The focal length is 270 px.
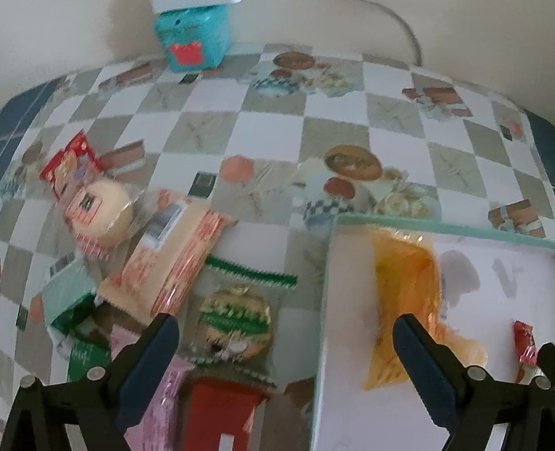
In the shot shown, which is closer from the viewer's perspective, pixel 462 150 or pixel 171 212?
pixel 171 212

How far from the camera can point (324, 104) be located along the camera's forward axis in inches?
10.60

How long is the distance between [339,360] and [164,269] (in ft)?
0.433

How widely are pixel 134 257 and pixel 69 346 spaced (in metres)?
0.124

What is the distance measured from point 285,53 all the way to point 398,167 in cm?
21.8

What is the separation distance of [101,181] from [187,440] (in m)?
0.203

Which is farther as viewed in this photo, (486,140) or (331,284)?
(486,140)

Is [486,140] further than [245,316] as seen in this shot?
Yes

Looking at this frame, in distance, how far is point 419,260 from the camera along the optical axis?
0.152 meters

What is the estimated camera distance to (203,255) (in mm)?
186

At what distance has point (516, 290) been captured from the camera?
7.11 inches

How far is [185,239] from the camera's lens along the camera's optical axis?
17.4cm

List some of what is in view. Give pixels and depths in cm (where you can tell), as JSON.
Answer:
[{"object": "small red candy", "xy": [524, 342]}, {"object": "green-gold cookie packet", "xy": [236, 321], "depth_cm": 16.4}, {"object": "pink packet", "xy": [161, 419], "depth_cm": 12.7}, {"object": "peach-orange packet", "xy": [171, 261], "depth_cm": 16.7}, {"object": "red packet", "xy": [221, 428], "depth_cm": 13.0}, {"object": "orange packet", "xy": [408, 285], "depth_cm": 14.7}]

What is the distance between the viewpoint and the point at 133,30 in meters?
0.298

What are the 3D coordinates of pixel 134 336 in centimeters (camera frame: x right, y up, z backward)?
(-9.8, -7.4, -15.6)

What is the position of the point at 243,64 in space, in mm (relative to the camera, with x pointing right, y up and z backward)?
(-44, 208, -306)

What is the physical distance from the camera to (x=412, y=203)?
0.720ft

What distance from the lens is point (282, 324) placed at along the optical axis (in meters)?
0.182
